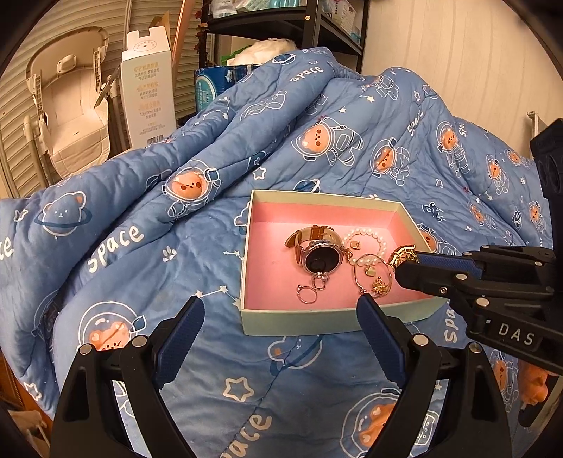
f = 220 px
[request] What's the z-distance of the surface at (x=264, y=105) from the camera?
[A] 14.2 cm
[B] 28.4 cm
[reply] B
[request] Work out how far the surface at (x=354, y=334) is from the camera's viewpoint.
[A] 17.6 cm
[B] 11.7 cm
[reply] A
[request] Let me know the depth of the surface at (x=439, y=230).
[A] 16.4 cm
[B] 30.6 cm
[C] 8.8 cm
[reply] B
[request] For this image, determine the depth of the surface at (x=135, y=199).
[A] 34.9 cm
[B] 21.0 cm
[reply] B
[request] Could you work out the distance between the surface at (x=354, y=334) and the surface at (x=388, y=84)?
[A] 41.6 cm
[B] 81.0 cm
[C] 21.4 cm
[reply] A
